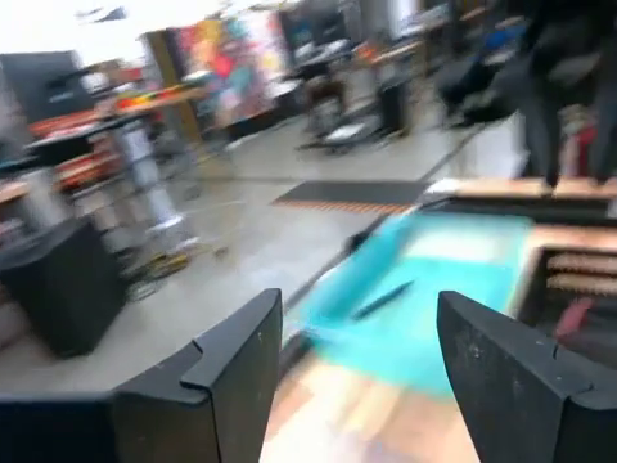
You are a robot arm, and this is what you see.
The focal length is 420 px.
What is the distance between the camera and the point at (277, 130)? roughly 6.48 m
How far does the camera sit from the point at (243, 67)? roughly 5.64 m
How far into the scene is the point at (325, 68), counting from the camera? roughly 4.55 m
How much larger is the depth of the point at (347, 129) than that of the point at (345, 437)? roughly 4.43 m
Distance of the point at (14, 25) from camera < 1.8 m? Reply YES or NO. NO
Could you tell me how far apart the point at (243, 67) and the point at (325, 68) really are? roughly 1.58 m
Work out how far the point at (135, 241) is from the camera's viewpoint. roughly 3.50 m
